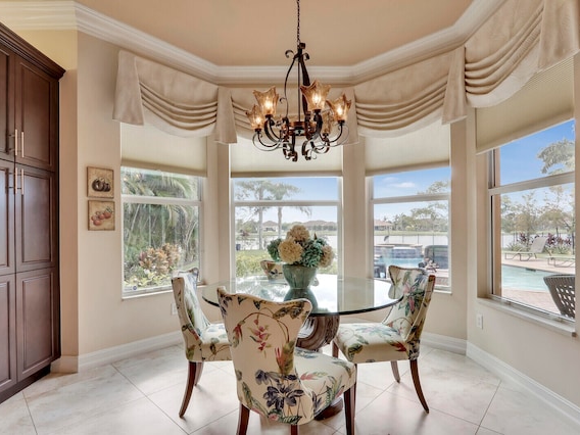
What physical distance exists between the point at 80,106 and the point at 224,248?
1.84 m

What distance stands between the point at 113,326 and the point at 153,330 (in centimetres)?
37

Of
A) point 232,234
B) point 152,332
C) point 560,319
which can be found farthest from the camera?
point 232,234

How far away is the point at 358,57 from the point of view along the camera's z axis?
316 centimetres

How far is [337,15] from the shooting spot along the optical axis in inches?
99.1

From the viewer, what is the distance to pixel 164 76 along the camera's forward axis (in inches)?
114

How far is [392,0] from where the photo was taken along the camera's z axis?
236 cm

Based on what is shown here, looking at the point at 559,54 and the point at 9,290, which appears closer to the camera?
the point at 559,54

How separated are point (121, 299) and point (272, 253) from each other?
159 cm

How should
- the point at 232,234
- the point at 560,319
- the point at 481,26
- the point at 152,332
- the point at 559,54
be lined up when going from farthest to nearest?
1. the point at 232,234
2. the point at 152,332
3. the point at 481,26
4. the point at 560,319
5. the point at 559,54

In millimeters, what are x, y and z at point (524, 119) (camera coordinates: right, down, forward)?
(1645, -685, 2210)

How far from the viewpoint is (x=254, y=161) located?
3.49m

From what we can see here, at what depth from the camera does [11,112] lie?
81.4 inches

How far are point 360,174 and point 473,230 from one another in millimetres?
1225

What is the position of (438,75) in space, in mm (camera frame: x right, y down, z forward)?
(1309, -1257, 2760)

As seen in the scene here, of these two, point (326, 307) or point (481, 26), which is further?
point (481, 26)

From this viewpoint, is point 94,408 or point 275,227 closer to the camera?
point 94,408

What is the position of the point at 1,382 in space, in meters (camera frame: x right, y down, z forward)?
(-1.87, 1.07, 1.96)

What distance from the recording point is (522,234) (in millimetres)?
2358

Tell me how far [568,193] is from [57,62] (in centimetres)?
382

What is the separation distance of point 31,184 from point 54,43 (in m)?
1.19

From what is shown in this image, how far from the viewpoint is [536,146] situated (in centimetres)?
221

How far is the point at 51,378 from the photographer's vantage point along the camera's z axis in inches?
92.2
